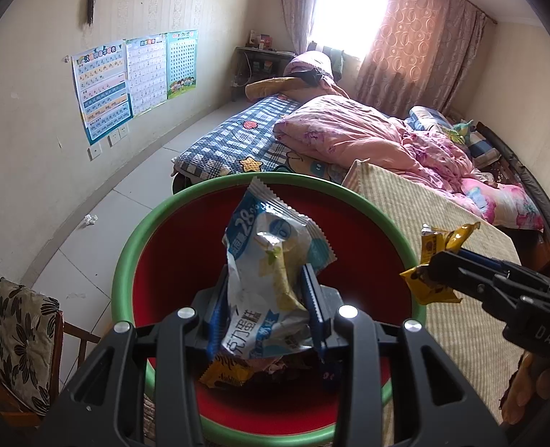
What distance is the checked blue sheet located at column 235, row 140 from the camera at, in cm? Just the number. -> 92.2
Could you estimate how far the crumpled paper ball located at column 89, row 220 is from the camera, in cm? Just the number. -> 101.6
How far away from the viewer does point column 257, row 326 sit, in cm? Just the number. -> 8.9
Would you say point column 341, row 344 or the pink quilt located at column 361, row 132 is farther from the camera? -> pink quilt located at column 361, row 132
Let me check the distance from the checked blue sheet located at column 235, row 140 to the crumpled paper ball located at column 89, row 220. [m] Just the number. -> 1.031
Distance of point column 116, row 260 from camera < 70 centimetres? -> no
